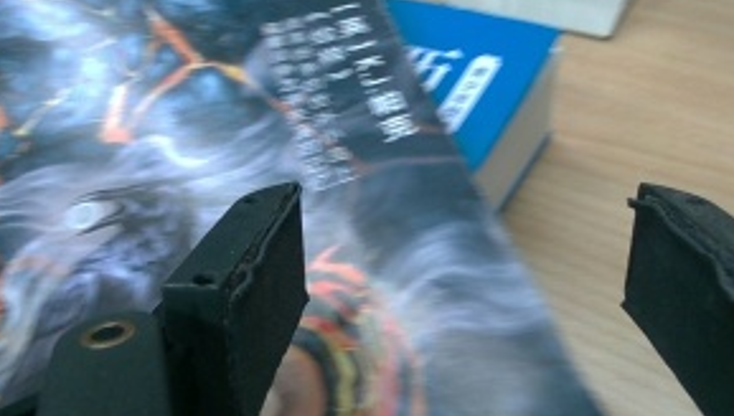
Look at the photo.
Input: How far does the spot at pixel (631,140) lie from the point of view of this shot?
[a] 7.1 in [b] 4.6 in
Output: a
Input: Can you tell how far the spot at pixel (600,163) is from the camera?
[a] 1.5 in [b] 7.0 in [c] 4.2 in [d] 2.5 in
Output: b
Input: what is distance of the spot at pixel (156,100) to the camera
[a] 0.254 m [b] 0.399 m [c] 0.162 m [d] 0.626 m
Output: c
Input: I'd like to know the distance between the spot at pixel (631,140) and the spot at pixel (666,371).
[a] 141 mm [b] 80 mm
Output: b
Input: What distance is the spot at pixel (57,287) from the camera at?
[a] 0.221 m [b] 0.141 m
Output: b
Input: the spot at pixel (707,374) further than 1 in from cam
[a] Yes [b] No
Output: a
